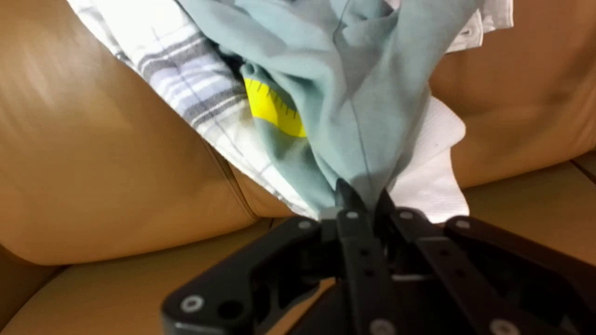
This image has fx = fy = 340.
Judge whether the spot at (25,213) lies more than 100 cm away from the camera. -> No.
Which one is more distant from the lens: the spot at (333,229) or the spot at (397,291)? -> The spot at (333,229).
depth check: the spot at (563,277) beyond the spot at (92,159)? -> No.
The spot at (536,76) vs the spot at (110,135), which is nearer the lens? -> The spot at (536,76).
